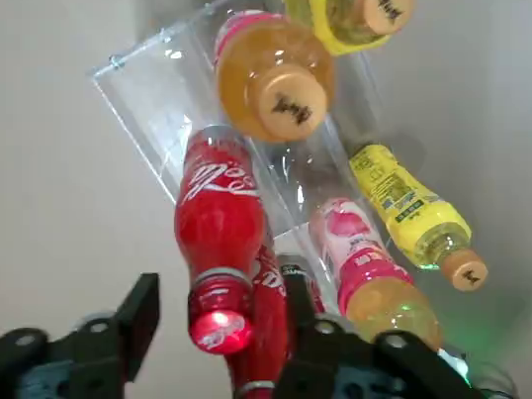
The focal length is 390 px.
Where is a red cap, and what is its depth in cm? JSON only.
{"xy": [220, 300], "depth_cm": 15.2}
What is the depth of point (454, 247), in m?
0.322
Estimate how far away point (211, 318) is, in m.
0.149
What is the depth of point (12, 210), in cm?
49.8
